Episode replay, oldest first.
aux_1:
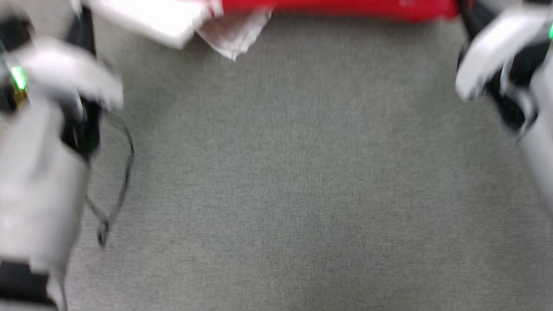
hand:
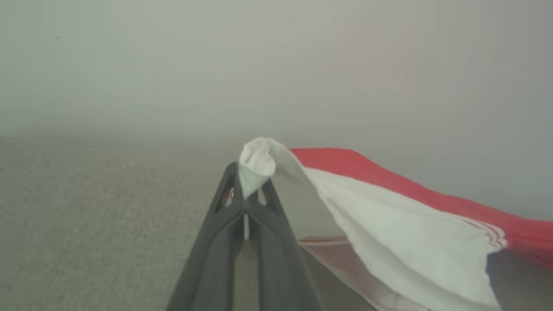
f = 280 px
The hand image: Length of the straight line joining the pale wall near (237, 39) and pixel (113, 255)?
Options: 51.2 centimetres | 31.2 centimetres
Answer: 31.2 centimetres
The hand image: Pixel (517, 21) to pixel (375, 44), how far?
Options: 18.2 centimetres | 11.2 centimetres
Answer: 18.2 centimetres
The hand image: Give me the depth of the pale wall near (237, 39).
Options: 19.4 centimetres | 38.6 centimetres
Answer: 38.6 centimetres
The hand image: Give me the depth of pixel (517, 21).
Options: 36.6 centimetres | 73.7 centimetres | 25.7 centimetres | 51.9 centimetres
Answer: 36.6 centimetres
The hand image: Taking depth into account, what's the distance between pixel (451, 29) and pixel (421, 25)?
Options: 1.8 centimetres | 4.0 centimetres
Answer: 4.0 centimetres
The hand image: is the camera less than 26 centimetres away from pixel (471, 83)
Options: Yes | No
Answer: No
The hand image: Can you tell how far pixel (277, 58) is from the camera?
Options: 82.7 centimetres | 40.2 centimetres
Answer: 40.2 centimetres
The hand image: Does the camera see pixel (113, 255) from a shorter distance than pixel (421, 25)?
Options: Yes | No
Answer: Yes
